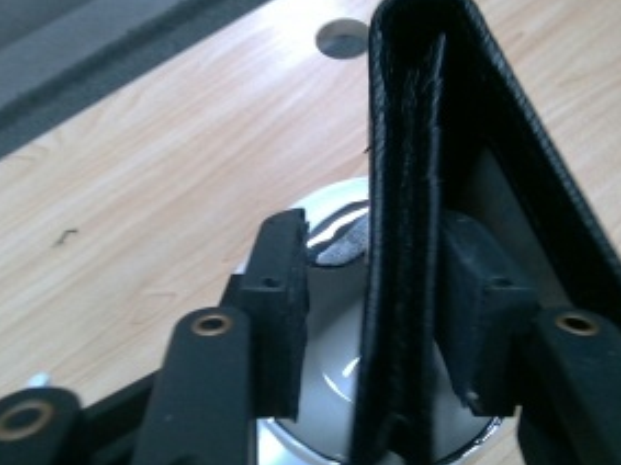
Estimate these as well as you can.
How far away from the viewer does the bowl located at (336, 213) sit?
197 millimetres

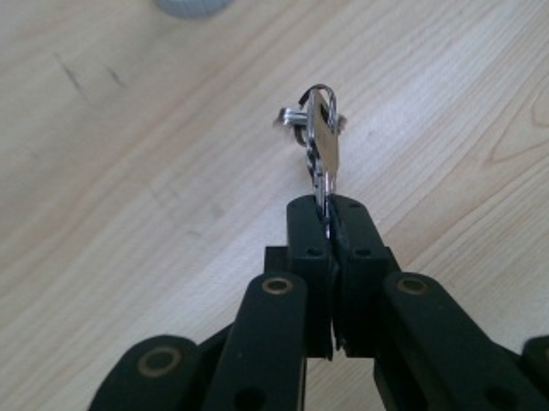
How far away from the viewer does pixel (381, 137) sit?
181 millimetres

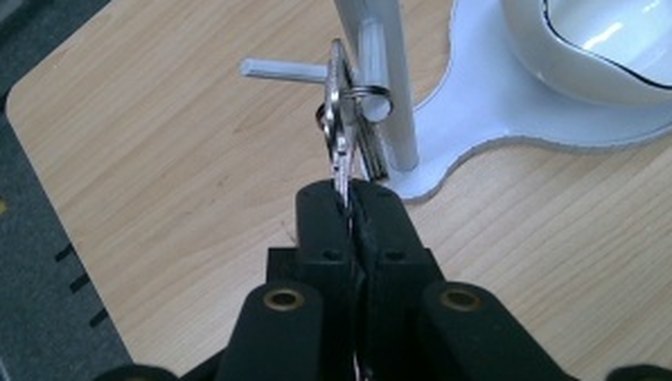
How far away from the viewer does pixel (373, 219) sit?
91 millimetres

